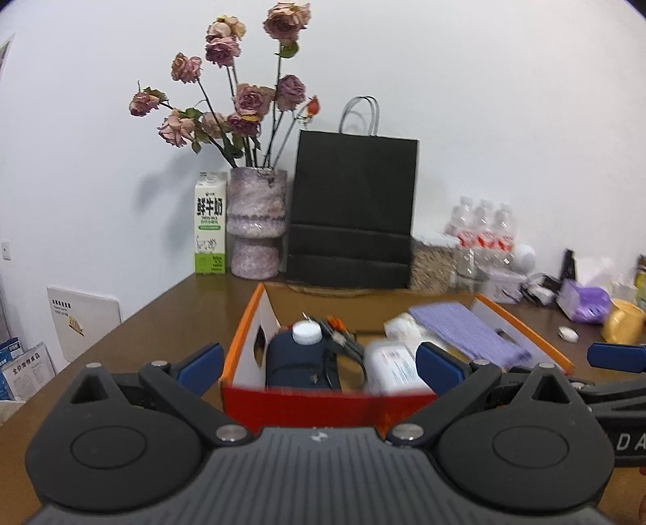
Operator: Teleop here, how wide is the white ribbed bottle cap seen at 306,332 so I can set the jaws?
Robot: It measures about 3.1 centimetres.
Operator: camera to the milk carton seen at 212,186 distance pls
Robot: Depth: 62.7 centimetres.
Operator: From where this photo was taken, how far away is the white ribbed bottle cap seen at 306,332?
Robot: 30.6 centimetres or so.
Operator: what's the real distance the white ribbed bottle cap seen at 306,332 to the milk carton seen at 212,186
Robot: It's about 46.7 centimetres.
